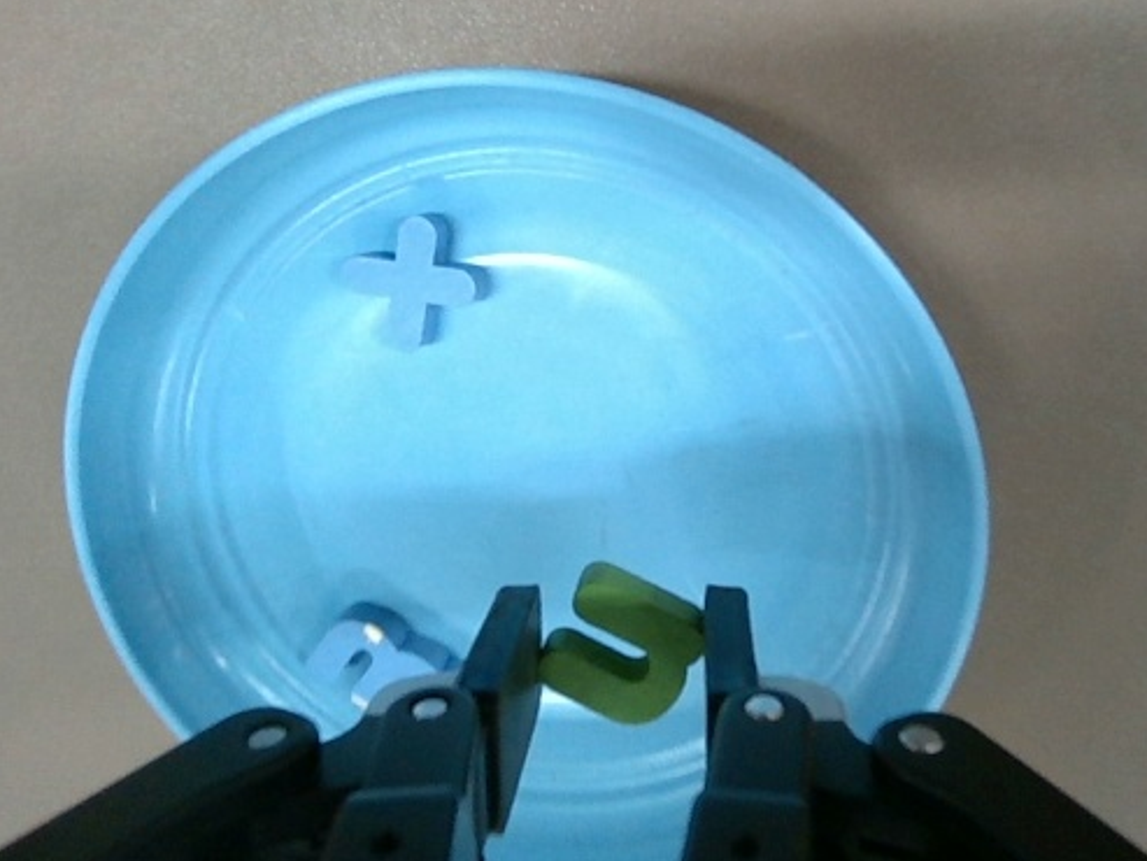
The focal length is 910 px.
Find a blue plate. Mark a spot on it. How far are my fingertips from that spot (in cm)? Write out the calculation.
Where the fingertips would meet: at (618, 672), depth ≈ 16.4 cm
Blue plate: at (464, 333), depth ≈ 20.3 cm
Forward = object depth - fingertip depth = 20.3 - 16.4 = 3.9 cm
Right of the fingertips ≈ -3.7 cm
Down from the fingertips ≈ -6.2 cm
Distance = √(forward² + right² + down²) = √(3.9² + (-3.7)² + (-6.2)²) = 8.2 cm
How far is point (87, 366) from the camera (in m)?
0.19
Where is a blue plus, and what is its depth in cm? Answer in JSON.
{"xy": [405, 275], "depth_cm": 19.4}
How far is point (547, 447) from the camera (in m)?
0.21
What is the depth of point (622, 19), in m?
0.19
